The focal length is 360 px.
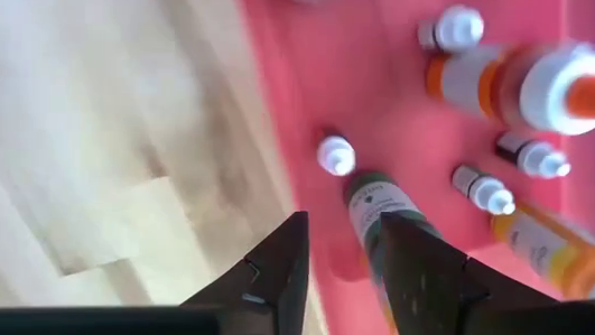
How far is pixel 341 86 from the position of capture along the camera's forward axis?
209mm

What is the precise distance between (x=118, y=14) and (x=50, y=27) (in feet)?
0.11

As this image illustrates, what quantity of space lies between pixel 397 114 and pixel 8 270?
257 mm

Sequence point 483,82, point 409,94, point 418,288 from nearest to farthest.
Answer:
point 418,288, point 483,82, point 409,94

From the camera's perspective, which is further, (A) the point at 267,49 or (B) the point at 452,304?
(A) the point at 267,49

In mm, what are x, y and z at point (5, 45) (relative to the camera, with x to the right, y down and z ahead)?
(-149, -62, 193)

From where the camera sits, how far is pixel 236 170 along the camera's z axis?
0.22 metres

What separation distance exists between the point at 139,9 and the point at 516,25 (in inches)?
8.14

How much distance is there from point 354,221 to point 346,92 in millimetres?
74

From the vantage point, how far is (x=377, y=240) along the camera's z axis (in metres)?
0.16

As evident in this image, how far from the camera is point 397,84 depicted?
0.21m

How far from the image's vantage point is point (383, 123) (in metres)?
0.22

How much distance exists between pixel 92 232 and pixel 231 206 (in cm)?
8.6

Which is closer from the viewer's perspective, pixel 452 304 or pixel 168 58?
pixel 452 304

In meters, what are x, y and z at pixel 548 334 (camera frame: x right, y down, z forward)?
(0.030, 0.020, 0.041)

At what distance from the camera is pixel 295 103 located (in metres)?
0.21

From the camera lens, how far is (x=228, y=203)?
22.8 cm

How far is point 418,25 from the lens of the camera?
0.20 m

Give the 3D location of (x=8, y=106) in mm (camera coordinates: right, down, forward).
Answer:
(-155, -32, 203)

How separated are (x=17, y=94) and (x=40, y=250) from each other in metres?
0.10

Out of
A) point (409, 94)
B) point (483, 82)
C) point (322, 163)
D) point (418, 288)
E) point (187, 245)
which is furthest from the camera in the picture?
point (187, 245)

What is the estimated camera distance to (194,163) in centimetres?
21.8

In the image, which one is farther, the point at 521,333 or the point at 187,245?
the point at 187,245
